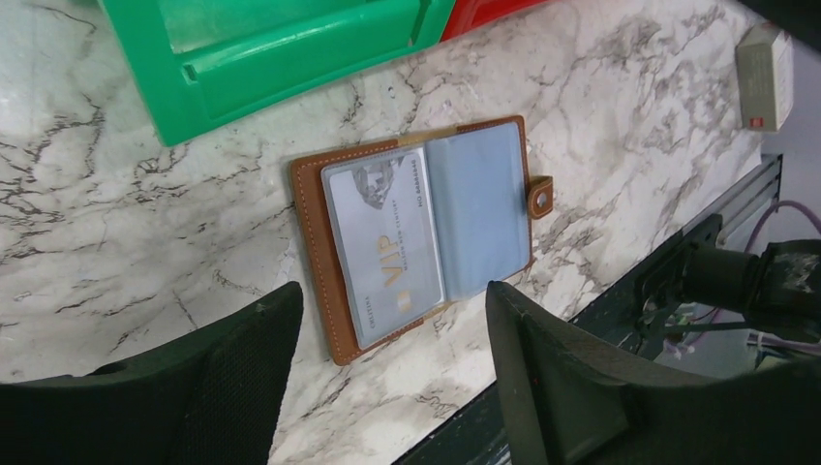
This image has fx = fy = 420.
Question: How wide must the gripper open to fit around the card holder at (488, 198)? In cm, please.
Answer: 9.8

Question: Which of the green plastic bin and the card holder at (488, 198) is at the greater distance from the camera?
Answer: card holder

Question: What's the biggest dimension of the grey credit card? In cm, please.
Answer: 9.1

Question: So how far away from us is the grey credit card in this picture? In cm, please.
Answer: 20.6

